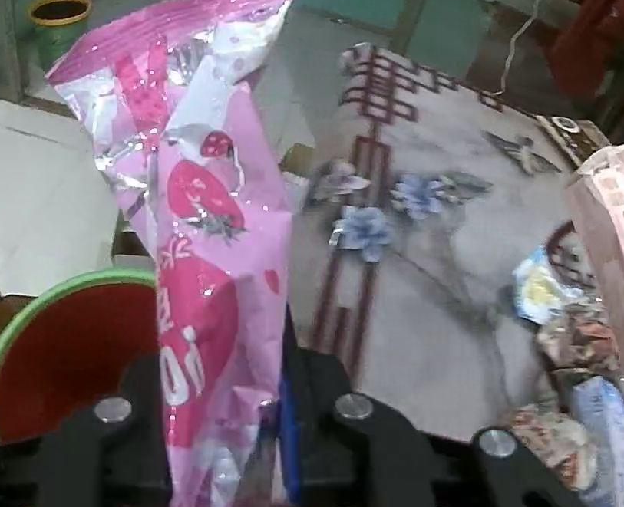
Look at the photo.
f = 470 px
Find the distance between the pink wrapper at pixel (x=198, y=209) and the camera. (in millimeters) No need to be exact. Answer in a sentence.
The camera is 94 mm from the pink wrapper at pixel (x=198, y=209).
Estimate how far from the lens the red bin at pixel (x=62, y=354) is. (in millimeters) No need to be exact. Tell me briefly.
About 440 mm.
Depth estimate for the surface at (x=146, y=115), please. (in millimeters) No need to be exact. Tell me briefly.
103 mm from the camera.
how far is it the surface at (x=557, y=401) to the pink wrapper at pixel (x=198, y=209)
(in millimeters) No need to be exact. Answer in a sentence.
They're about 412 mm apart.
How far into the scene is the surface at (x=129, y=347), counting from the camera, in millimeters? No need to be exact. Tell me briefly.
About 483 mm.
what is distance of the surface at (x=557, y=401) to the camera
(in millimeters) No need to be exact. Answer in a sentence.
Its depth is about 382 mm.
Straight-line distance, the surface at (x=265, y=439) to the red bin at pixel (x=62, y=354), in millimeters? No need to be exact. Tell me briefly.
roughly 433 mm
